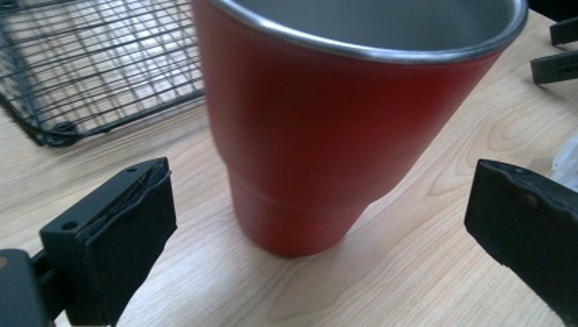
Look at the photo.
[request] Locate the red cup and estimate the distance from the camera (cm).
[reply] x=326, y=136, 7.3 cm
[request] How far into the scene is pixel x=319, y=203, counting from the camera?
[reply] 9.8 cm.
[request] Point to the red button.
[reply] No red button visible.
